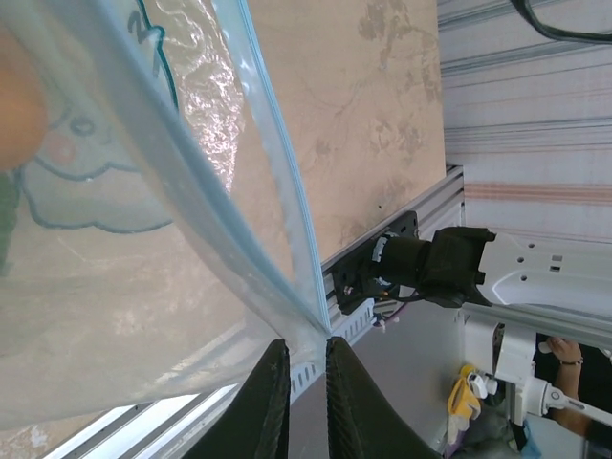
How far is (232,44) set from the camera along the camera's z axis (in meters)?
0.298

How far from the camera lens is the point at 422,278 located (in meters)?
0.428

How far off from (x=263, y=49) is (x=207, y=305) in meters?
0.228

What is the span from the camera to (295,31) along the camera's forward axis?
0.353 m

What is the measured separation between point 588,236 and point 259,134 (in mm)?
595

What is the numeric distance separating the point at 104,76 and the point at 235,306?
0.206m

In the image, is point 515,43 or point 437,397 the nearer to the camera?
point 515,43

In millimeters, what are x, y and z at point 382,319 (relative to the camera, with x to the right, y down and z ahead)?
(114, 132, 530)

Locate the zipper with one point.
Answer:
(286, 148)

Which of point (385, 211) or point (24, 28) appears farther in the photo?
point (385, 211)

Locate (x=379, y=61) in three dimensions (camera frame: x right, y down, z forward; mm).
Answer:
(96, -206, 462)

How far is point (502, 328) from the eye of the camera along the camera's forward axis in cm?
76.9

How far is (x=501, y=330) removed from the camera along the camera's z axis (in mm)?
768

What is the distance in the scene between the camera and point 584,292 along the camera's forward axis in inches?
13.29

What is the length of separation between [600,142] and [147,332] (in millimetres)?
662

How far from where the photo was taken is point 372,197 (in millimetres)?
482

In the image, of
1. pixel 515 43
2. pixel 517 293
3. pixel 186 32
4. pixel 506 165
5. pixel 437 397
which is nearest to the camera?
pixel 186 32

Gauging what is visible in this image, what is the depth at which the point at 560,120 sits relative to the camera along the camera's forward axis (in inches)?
22.65

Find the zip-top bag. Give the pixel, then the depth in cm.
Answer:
(114,287), 25.5 cm
